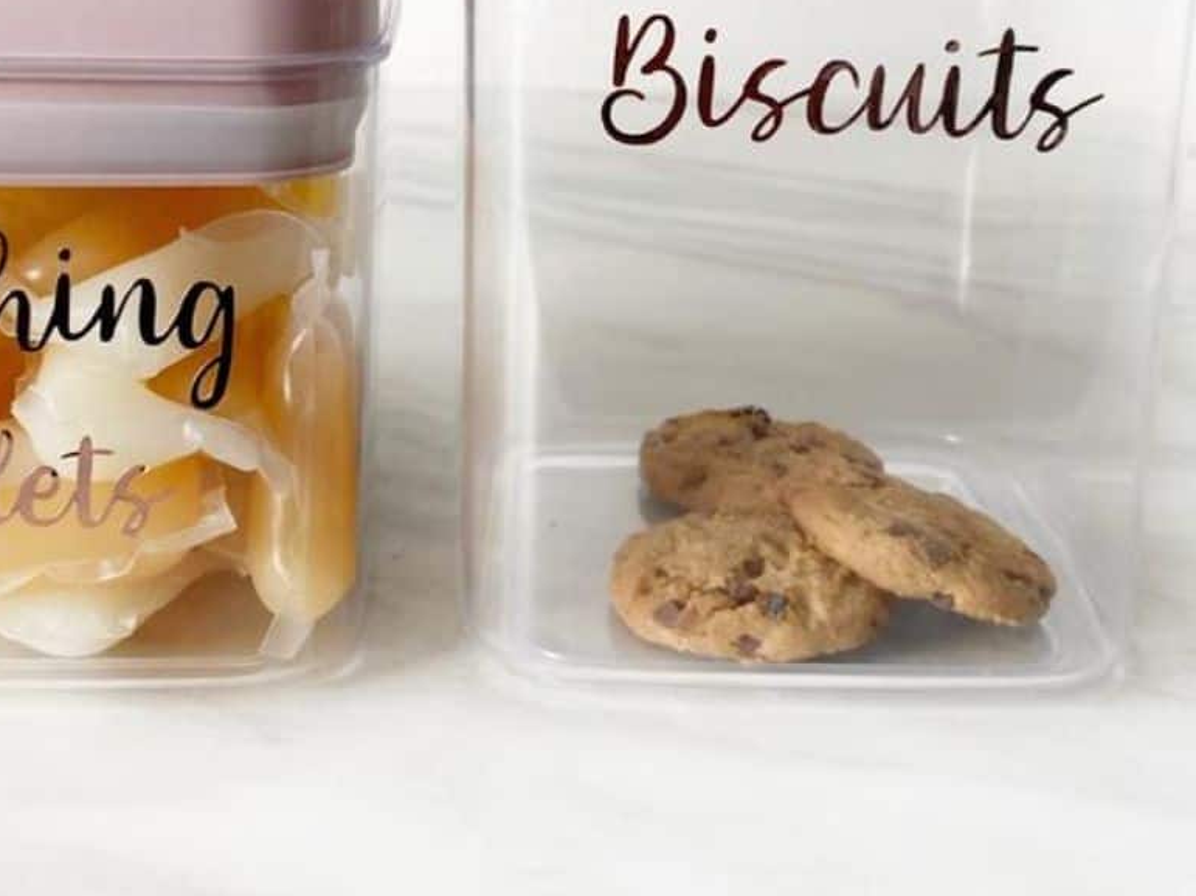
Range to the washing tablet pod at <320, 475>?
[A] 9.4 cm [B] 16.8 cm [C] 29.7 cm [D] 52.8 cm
[D] 52.8 cm
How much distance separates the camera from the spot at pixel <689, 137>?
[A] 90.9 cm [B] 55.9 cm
[B] 55.9 cm
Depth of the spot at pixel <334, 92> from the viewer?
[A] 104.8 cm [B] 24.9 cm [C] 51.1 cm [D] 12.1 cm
[C] 51.1 cm
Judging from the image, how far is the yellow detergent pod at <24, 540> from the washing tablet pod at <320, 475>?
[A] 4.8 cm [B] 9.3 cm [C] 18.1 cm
[A] 4.8 cm
